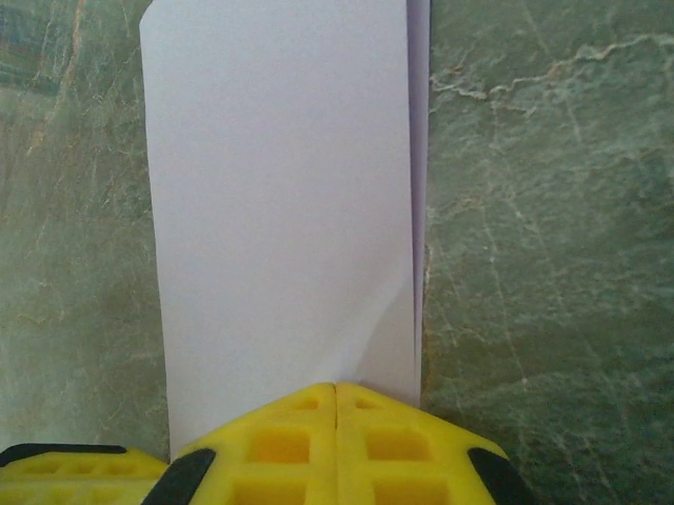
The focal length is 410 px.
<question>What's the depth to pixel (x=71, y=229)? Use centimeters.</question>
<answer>Maybe 15.5 centimeters.</answer>
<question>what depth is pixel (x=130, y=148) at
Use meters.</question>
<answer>It's 0.120 meters away.</answer>
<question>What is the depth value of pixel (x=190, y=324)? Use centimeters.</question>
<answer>Close to 10.6 centimeters.</answer>
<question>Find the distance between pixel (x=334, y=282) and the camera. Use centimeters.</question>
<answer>I'd say 7.5 centimeters.</answer>
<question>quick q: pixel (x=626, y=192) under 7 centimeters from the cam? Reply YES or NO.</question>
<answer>YES</answer>
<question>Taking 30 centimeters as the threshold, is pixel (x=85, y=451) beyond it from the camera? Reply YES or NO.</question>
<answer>NO</answer>
